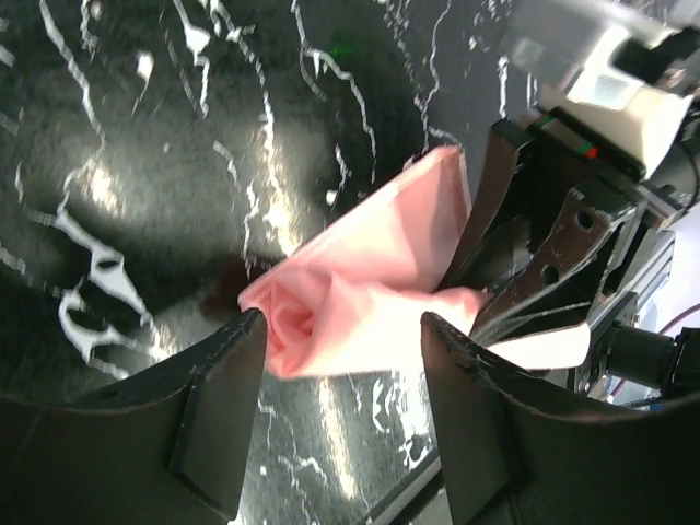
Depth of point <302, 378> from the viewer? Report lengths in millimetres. 207
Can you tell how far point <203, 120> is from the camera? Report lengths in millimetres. 153
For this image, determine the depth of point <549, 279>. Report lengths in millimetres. 190
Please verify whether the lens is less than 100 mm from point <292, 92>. no
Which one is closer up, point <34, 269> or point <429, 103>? point <34, 269>
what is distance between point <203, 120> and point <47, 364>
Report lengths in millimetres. 96
